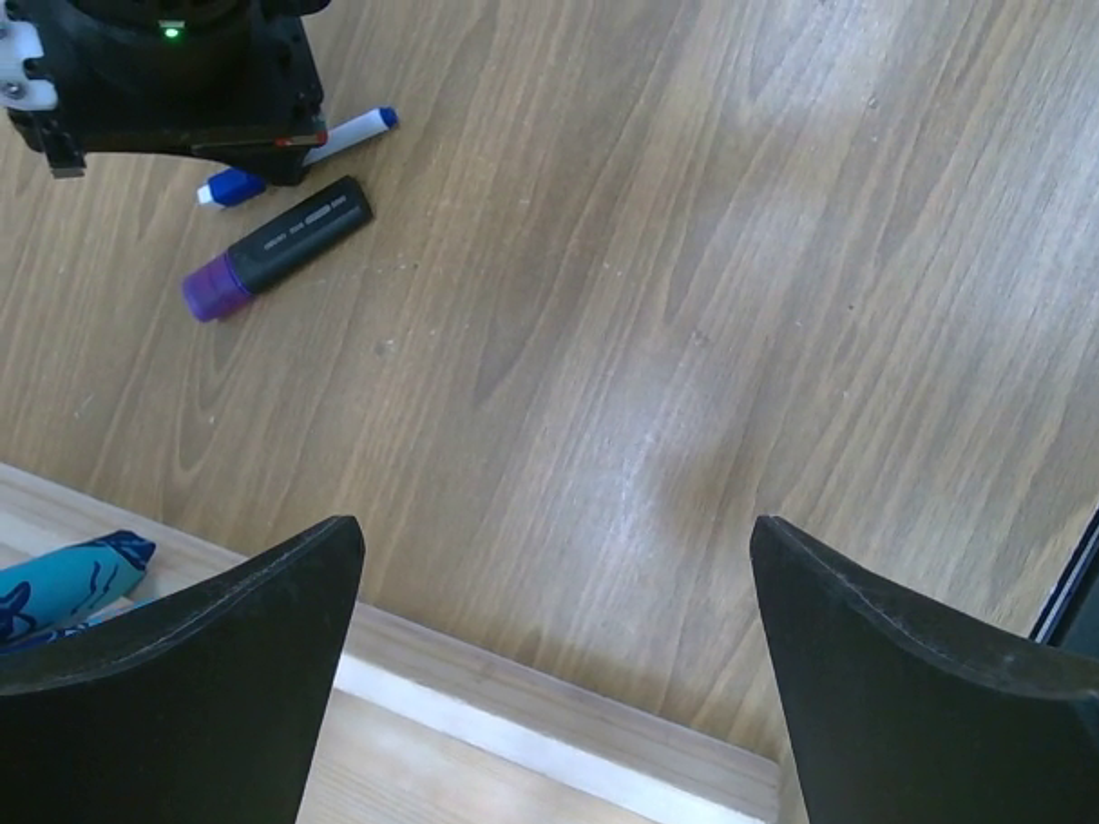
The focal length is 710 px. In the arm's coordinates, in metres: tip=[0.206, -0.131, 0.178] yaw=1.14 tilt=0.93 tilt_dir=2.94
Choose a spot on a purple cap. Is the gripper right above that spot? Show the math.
Purple cap: at (214, 294)
Spot straight below the gripper: (681, 494)
Error right in the picture ≈ -0.229 m
Error up in the picture ≈ 0.099 m
Picture right, in the arm's axes = (cos(yaw), sin(yaw)) = (cos(1.14), sin(1.14)) = (0.418, 0.909)
Picture up, in the arm's axes = (-sin(yaw), cos(yaw)) = (-0.909, 0.418)
Move = error right × picture right + error up × picture up = -0.229 × (0.418, 0.909) + 0.099 × (-0.909, 0.418) = (-0.186, -0.167) m
Target = tip + move = (0.206, -0.131) + (-0.186, -0.167) = (0.020, -0.298) m
Length of the move = √((-0.186)² + (-0.167)²) = 0.250 m
Lined up (within 0.02 m)? 0.250 ≥ 0.02, so no
